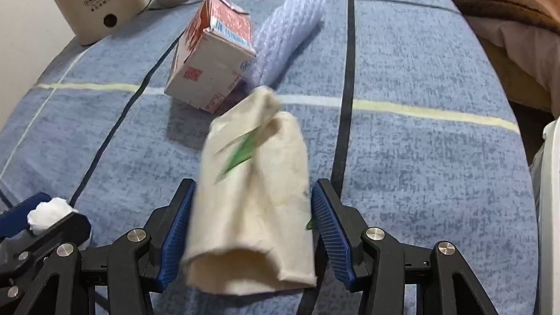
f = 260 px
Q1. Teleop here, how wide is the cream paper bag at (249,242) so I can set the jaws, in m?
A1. 0.049 metres

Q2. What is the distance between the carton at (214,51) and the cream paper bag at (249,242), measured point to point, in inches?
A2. 3.7 inches

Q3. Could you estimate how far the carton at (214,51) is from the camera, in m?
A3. 0.130 metres

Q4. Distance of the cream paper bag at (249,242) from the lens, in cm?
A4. 8.8 centimetres

